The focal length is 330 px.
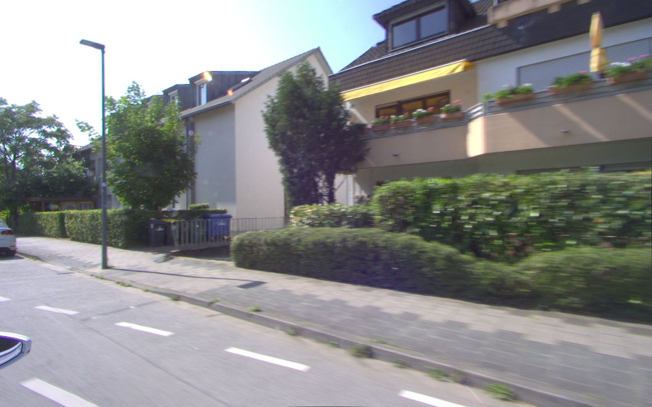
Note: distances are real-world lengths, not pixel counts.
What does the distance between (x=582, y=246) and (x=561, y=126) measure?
11.9 feet

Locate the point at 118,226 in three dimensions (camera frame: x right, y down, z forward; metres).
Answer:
(-8.28, 0.63, 13.30)

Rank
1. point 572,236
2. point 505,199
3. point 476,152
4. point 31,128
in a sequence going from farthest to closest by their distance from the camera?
1. point 31,128
2. point 476,152
3. point 505,199
4. point 572,236

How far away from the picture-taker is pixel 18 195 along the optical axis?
24573 millimetres

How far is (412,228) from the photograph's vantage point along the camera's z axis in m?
6.63

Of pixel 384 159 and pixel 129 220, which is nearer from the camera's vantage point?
pixel 384 159

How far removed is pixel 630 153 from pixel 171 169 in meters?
15.4

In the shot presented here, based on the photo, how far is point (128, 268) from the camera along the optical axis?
9.00 metres

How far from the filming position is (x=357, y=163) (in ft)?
36.2

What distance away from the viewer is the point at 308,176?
1078 cm

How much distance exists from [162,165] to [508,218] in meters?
13.0

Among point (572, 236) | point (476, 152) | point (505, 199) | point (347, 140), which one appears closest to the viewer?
point (572, 236)

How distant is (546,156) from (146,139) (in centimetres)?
1457

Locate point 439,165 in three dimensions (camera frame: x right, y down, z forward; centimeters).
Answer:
(386, -147, 1136)

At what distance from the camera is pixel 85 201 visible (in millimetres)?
24842

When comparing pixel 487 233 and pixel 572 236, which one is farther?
pixel 487 233

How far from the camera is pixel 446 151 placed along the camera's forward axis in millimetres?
9500

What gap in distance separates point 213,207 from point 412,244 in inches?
575

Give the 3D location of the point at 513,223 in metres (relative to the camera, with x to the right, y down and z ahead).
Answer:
(3.13, 0.22, 5.57)

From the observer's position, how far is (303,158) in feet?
32.0

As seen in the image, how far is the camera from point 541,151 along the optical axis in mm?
9093

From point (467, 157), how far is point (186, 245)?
10.9 meters
